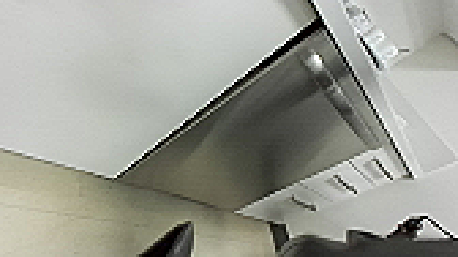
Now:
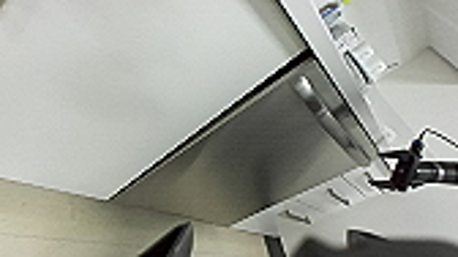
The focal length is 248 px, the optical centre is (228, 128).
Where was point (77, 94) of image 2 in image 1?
[85, 65]
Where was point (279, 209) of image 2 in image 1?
[283, 195]
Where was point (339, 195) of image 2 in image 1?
[346, 182]
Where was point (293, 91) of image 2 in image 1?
[301, 65]
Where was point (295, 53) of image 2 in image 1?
[306, 23]
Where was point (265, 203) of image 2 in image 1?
[270, 189]
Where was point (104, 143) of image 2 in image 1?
[112, 119]
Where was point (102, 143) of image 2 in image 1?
[109, 119]
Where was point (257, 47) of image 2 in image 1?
[266, 17]
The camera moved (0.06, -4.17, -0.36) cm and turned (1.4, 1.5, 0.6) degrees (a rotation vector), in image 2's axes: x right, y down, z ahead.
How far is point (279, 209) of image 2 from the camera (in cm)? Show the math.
Match in image 1: (283, 195)
Lens distortion: small
Without the rotation = (283, 195) rotated by (-1.4, -1.5, -0.6) degrees = (277, 201)
Parallax in y = 201 - 209 = -8 px, too small to triangulate
Depth by eye ≈ 116.5 cm
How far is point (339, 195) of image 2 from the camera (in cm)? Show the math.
Match in image 1: (346, 182)
Lens distortion: small
Without the rotation = (346, 182) rotated by (-1.4, -1.5, -0.6) degrees = (339, 186)
Parallax in y = 186 - 195 = -9 px, too small to triangulate
Depth by eye ≈ 118.8 cm
